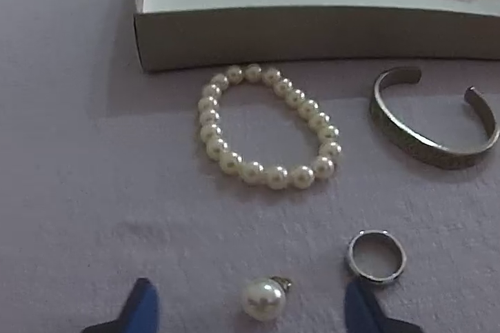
Input: Does the right half of the photo contain more or less of the silver cuff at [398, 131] than the left half?
Output: more
Input: Cropping steadily from the right border, which object starts losing pixels first: the silver cuff or the pearl pendant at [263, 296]?
Output: the silver cuff
Input: If the photo is revealed on screen with a downward wipe, which of the pearl pendant or the silver cuff shows up first?
Output: the silver cuff
